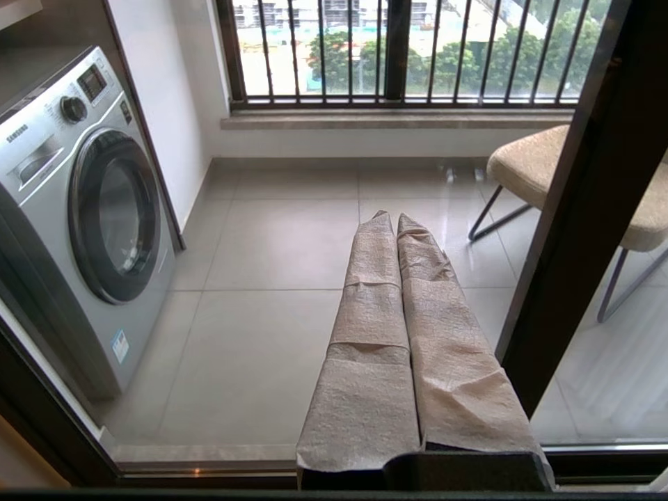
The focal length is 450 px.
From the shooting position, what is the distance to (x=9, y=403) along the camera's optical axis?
2.899 ft

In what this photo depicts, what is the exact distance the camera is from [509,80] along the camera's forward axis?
208.6 cm

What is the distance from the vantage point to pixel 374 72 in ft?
6.906

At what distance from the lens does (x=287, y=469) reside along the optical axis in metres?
1.150

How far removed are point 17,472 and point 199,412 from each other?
1.553 feet

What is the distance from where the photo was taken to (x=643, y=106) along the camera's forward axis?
48.0 cm

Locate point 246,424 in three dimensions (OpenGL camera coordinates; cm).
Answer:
(-25.0, -50.7, -131.1)

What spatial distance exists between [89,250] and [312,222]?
1.009 m

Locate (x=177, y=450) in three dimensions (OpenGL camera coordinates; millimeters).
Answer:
(-435, -560, -1264)

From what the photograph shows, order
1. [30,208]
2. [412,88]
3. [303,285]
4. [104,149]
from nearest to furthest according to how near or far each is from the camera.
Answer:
[30,208]
[104,149]
[303,285]
[412,88]

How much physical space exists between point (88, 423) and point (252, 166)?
1440 mm

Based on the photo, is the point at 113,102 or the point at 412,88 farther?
the point at 412,88

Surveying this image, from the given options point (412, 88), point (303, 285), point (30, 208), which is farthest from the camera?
point (412, 88)

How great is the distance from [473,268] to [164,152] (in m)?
1.254

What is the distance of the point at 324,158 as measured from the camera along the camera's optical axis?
7.519 ft

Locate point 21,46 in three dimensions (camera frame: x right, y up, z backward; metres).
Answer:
(-0.835, 0.549, -1.252)

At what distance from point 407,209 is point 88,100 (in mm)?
1273

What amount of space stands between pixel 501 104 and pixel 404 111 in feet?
1.547

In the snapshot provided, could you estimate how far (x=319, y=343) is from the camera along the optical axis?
1.508 m

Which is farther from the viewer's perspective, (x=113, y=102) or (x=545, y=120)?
(x=545, y=120)

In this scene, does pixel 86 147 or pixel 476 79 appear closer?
pixel 86 147

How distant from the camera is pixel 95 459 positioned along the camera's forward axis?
105.2cm

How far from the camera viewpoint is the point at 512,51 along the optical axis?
1.988 metres
